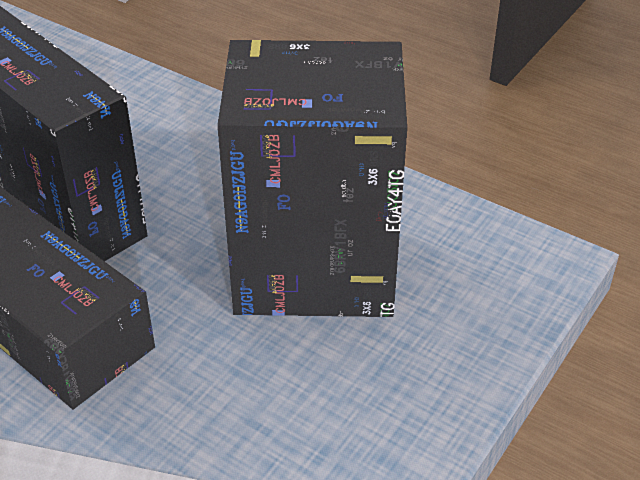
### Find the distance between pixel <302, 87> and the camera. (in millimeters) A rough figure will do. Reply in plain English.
The z-distance from the camera to pixel <302, 87> is 428 mm.

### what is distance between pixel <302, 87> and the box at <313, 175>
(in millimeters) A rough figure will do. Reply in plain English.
The straight-line distance between pixel <302, 87> and the box at <313, 175> is 37 mm.

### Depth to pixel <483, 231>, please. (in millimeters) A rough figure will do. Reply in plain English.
Pixel <483, 231> appears at a camera distance of 530 mm.

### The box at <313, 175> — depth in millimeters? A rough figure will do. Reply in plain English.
Seen from the camera, the box at <313, 175> lies at a depth of 428 mm.

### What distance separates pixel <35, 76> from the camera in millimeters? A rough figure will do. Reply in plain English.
In this image, the depth of pixel <35, 76> is roughly 477 mm.

